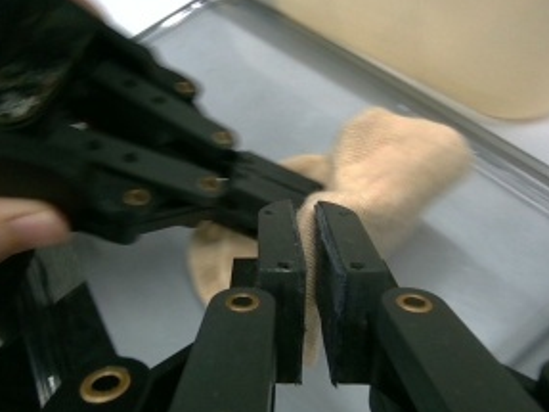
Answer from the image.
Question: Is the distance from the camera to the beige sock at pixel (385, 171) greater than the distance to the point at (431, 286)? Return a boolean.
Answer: False

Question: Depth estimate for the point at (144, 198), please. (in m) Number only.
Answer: 0.113

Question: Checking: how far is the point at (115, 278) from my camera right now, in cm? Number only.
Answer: 18.3

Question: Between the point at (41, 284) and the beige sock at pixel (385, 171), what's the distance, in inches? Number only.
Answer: 6.6

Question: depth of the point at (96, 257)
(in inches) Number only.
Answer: 7.6

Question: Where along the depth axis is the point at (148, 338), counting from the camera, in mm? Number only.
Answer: 162

